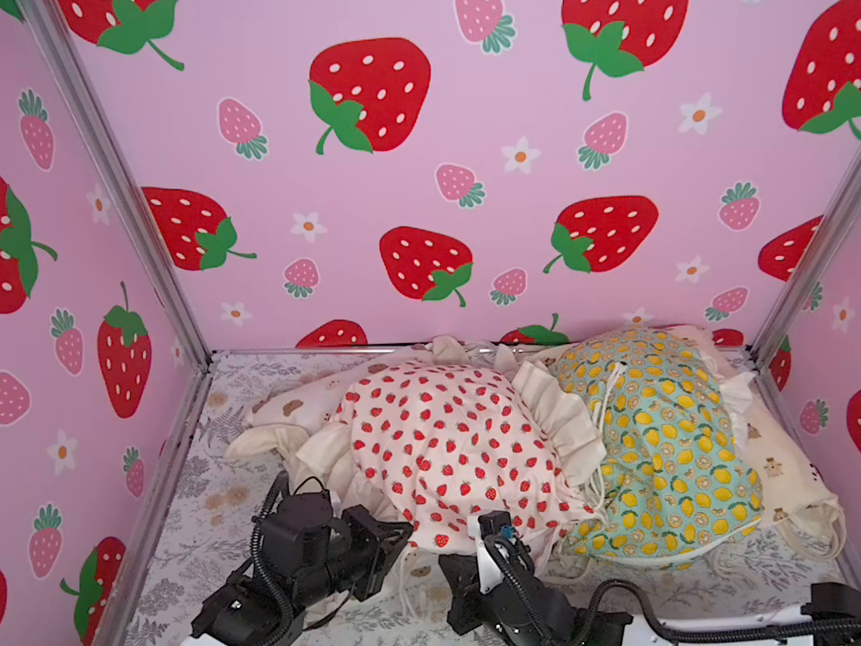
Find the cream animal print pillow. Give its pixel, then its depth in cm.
(797, 499), 93.3 cm
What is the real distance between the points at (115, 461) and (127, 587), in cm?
20.9
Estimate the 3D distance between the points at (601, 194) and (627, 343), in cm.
27.3
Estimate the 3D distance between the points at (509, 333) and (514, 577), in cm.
75.1
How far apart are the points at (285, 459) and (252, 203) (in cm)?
44.4
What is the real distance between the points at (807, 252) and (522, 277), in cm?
52.2
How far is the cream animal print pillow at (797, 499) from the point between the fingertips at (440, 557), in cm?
58.5
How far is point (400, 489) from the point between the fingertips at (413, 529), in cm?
5.8
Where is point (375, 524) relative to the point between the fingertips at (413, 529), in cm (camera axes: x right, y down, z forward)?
-4.5, -1.3, -3.7
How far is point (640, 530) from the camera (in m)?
0.863
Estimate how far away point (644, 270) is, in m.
1.135
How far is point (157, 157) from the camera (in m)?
0.952
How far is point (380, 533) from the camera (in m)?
0.673
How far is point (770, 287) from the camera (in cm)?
115.0
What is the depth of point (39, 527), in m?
0.793
